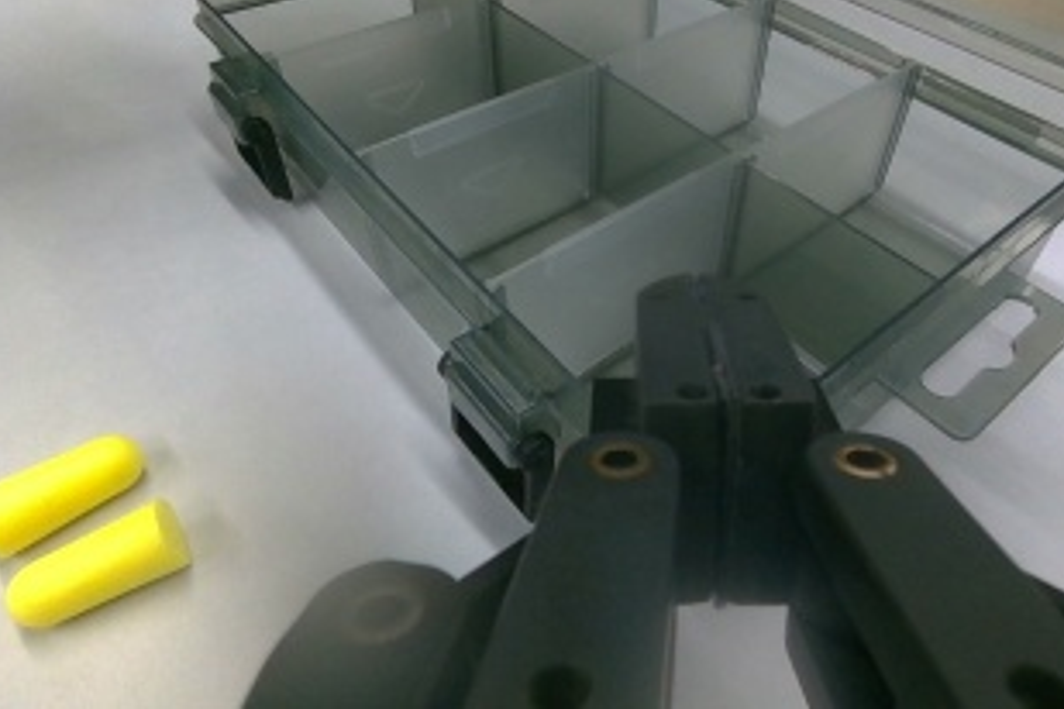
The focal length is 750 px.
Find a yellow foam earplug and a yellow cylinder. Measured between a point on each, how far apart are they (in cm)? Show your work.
Yellow foam earplug: at (129, 552), depth ≈ 12.1 cm
Yellow cylinder: at (29, 504), depth ≈ 12.7 cm
Difference across the image ≈ 2.2 cm
Depth difference = 12.7 - 12.1 = 0.6 cm
Distance = √(difference across the image² + depth difference²) = √(2.2² + 0.6²) = 2.3 cm
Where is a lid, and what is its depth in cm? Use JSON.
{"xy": [1027, 36], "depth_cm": 15.3}
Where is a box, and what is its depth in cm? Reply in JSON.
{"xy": [790, 87], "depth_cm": 21.9}
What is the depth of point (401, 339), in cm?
17.0
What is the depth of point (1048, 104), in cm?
15.9
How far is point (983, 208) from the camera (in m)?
0.188
